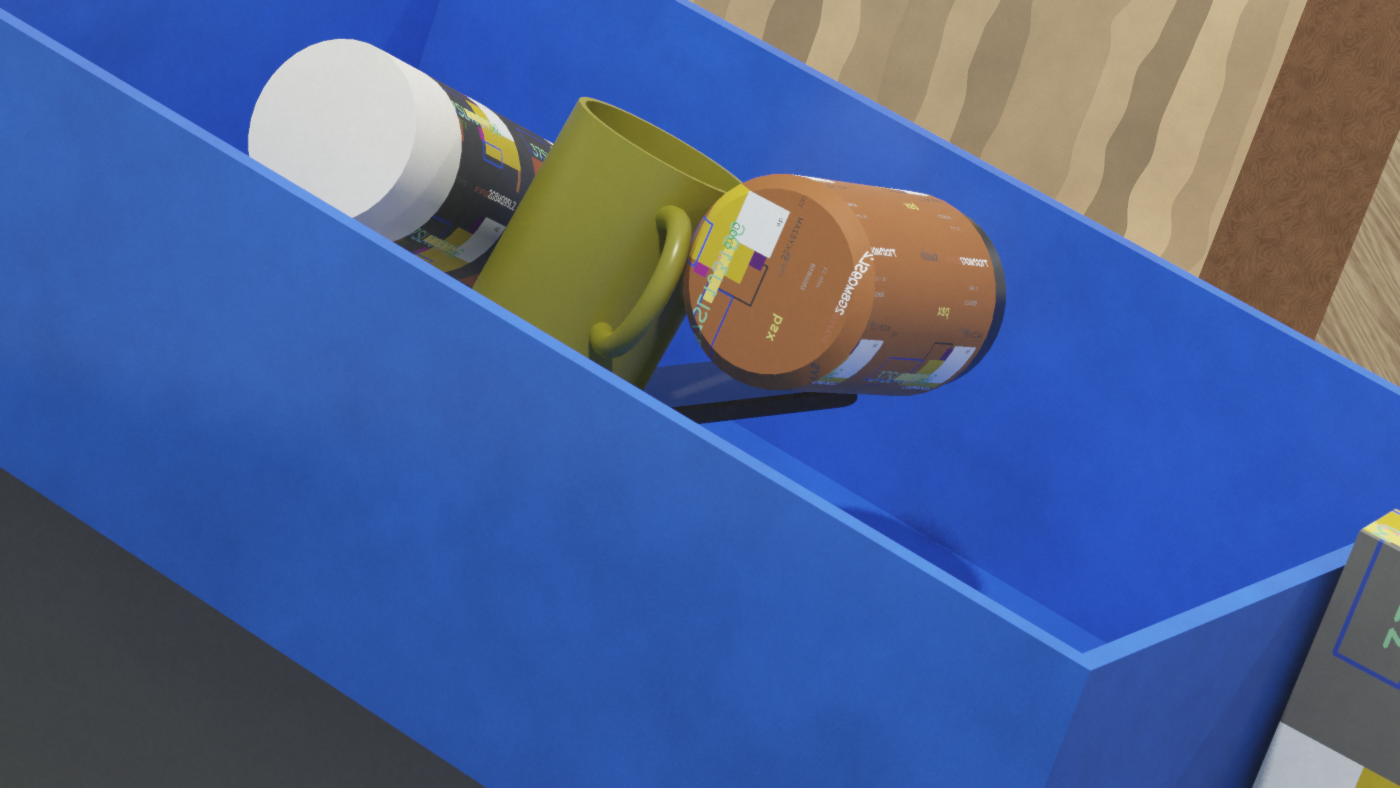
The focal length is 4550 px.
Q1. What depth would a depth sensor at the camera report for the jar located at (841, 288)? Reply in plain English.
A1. Close to 1.8 m.

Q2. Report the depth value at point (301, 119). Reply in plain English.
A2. 1.8 m, roughly.

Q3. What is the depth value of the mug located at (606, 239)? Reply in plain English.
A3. Looks like 1.8 m.

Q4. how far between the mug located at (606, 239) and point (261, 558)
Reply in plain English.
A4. Roughly 0.2 m.

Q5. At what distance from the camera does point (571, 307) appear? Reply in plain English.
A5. I'd say 1.8 m.

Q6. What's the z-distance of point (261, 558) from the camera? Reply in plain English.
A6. Its depth is about 1.8 m.

